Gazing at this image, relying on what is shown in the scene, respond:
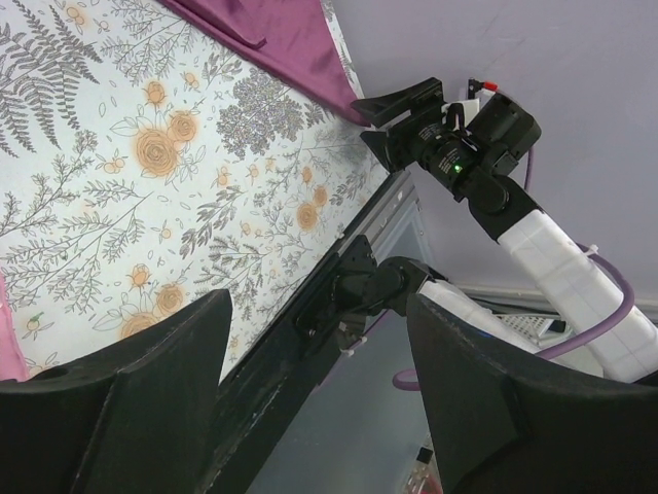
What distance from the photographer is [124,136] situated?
0.358 metres

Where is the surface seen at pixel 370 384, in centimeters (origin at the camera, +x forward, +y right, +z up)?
(68.0, 8.4, -22.5)

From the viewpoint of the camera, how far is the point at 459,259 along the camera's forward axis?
0.832m

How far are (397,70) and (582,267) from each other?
41.2 cm

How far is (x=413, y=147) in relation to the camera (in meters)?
0.535

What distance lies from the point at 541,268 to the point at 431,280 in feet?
0.400

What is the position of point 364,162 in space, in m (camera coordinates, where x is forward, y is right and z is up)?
(0.652, 0.070, 0.143)

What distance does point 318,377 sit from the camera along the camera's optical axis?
0.571 meters

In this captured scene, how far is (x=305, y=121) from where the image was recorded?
54.3cm

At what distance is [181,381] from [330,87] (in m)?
0.543

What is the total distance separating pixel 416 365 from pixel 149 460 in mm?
84

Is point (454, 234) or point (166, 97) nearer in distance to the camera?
point (166, 97)

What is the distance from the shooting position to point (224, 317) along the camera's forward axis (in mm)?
139

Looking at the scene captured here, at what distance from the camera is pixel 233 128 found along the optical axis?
1.481 ft

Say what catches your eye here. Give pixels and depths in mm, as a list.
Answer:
- napkin (278, 32): 500 mm

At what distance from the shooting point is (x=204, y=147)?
16.61 inches

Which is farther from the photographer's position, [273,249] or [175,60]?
[273,249]

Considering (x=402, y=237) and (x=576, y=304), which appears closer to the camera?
(x=576, y=304)
